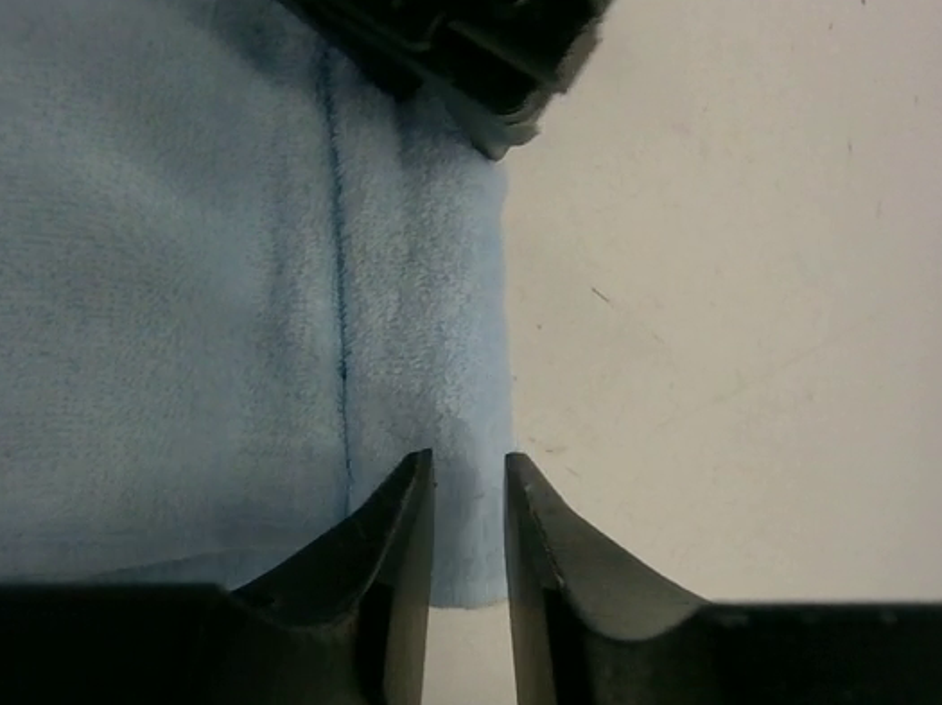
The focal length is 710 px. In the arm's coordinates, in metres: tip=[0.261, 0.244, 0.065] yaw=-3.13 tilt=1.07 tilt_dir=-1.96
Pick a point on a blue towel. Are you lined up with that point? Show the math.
Blue towel: pixel (194, 277)
Where the gripper would land, going straight down: (354, 462)
Gap right in the picture ≈ -0.045 m
Gap up in the picture ≈ 0.045 m
Picture right, in the arm's axes = (cos(yaw), sin(yaw)) = (cos(-3.13), sin(-3.13)) = (-1.000, -0.012)
Picture up, in the arm's axes = (-sin(yaw), cos(yaw)) = (0.012, -1.000)
Move = gap right * picture right + gap up * picture up = -0.045 * (-1.000, -0.012) + 0.045 * (0.012, -1.000) = (0.046, -0.044) m
New position = tip + move = (0.261, 0.244) + (0.046, -0.044) = (0.307, 0.200) m
Distance to move = sqrt(0.046^2 + (-0.044)^2) = 0.064 m
Lined up (within 0.02 m)? 0.064 >= 0.02, so no
